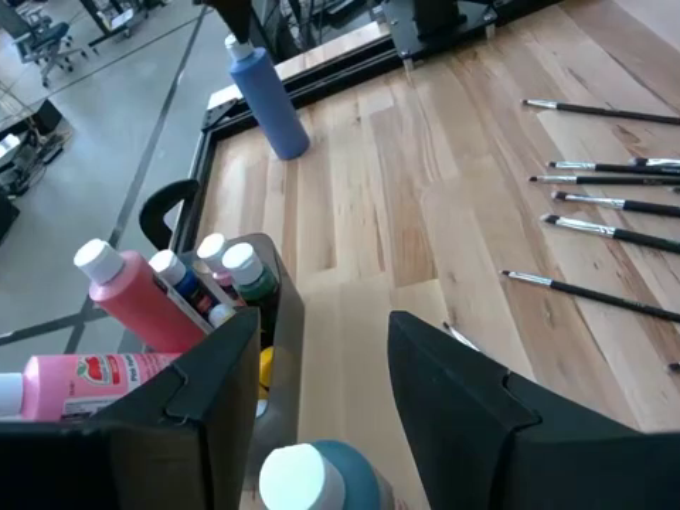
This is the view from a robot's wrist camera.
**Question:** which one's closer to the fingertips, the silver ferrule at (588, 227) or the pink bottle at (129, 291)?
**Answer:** The pink bottle.

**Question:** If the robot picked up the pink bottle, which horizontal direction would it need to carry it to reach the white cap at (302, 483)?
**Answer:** Right.

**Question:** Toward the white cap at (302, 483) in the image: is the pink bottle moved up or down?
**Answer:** Down.

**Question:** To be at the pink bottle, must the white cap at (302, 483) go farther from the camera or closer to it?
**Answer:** Farther.

